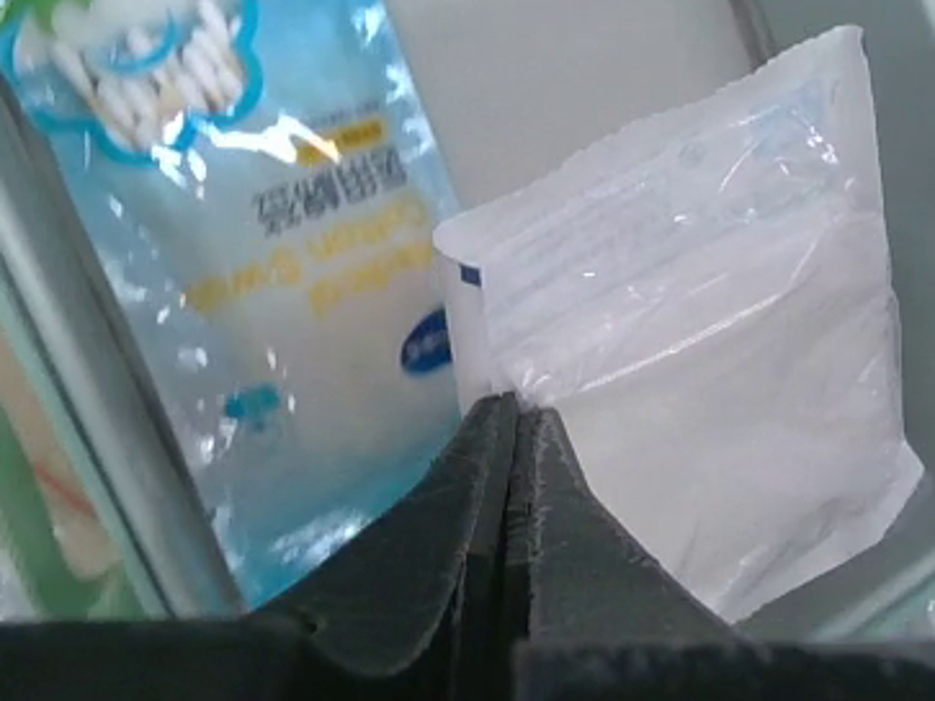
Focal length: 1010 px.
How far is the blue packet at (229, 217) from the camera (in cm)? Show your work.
Actual size ≈ 8.9 cm
Edge pixels: (109, 275), (428, 124)
Size in pixels = √((428 − 109)² + (275 − 124)²) = 353 px
Depth = focal length × actual size / size in pixels = 1010 × 8.9 / 353 = 25.5 cm
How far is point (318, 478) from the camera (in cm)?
25.7
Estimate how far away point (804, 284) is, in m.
0.170
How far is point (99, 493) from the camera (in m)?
0.181
